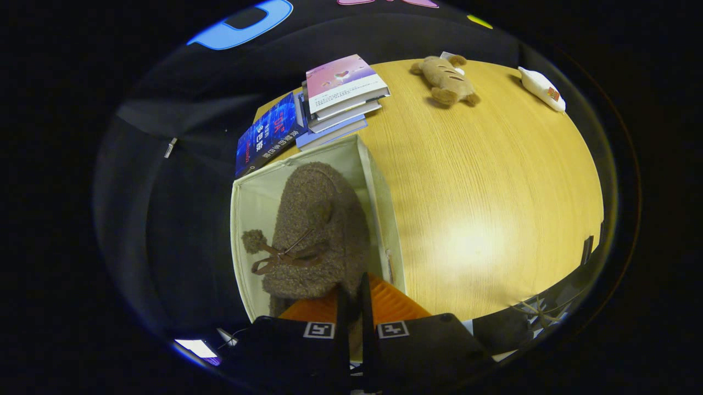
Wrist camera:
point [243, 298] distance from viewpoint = 177 millimeters
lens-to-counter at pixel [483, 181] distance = 265 millimeters
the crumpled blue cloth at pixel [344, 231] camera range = Not visible
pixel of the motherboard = No motherboard in view
